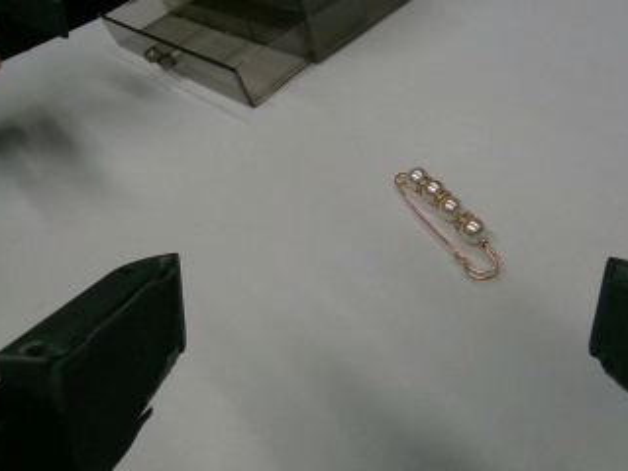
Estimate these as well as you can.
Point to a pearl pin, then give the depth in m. x=448, y=220, 0.197 m
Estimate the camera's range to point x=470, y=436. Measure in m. About 0.139 m.
